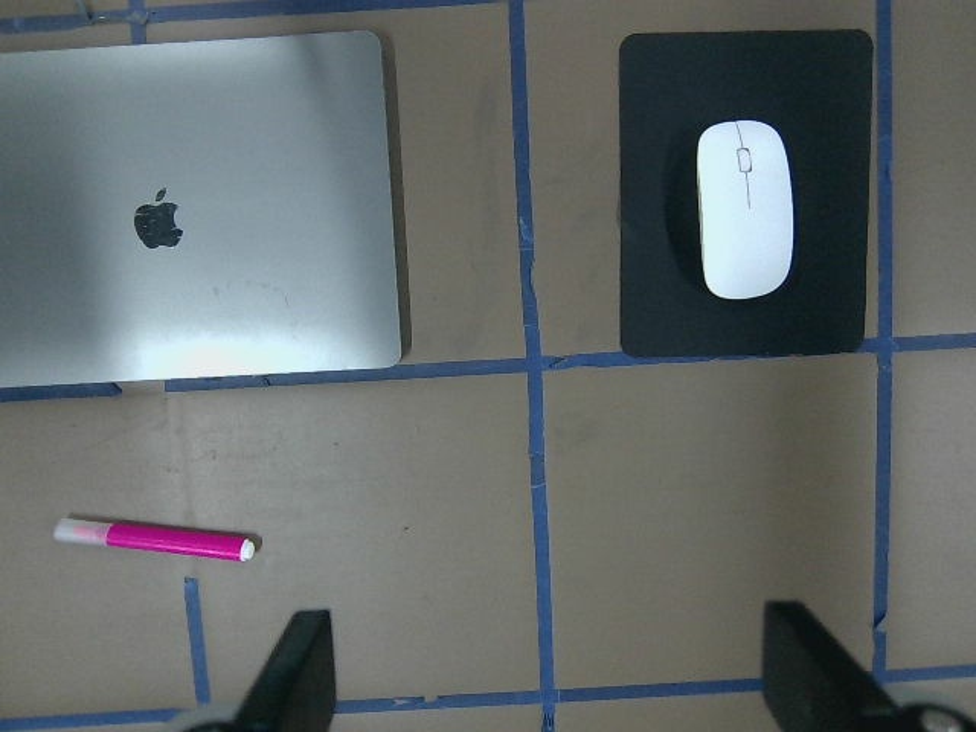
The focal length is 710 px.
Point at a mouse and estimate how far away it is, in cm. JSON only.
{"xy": [743, 166], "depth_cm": 44.0}
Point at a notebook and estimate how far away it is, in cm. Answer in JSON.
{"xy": [199, 209], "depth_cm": 45.9}
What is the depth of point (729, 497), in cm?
49.0
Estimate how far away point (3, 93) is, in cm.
45.0
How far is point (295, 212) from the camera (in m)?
0.46
